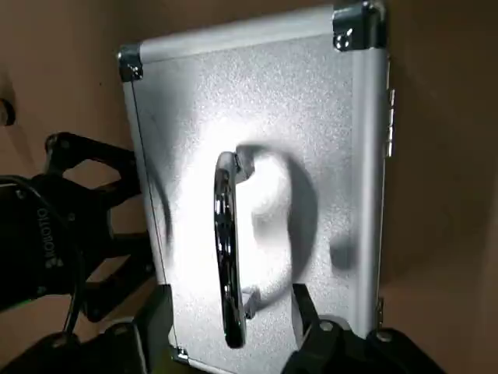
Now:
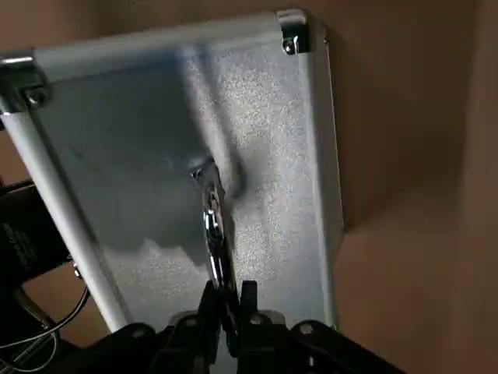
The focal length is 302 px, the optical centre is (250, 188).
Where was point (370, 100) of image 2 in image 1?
[428, 136]
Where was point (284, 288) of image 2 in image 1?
hidden
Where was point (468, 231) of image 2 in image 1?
out of view
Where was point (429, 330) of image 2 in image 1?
out of view
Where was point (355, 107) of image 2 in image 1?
[410, 142]
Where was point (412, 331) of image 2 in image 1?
out of view
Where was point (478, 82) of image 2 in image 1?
out of view
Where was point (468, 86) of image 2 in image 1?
out of view
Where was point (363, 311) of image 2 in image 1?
out of view
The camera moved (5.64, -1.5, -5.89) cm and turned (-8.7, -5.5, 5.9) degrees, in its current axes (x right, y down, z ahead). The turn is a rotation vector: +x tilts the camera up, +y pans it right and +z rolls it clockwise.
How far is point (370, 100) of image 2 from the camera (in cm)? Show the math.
Match in image 1: (428, 136)
Lens distortion: small
Without the rotation = (428, 136) rotated by (8.7, 5.5, -5.9) degrees = (469, 60)
Disparity in x = 469 − 370 = 99 px
Pixels from centre = 469 − 250 = 219 px
Depth = (focal length × move right − pixels from centre × move ahead) / disparity = (302 × 5.64 − 219 × (-5.89)) / 99 = (1703.28 − (-1289.91)) / 99 = 2993.19 / 99 = 30.2 cm
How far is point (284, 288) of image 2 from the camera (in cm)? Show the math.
Match in image 1: hidden, so can't triangulate
Depth by eye ≈ 25.1 cm
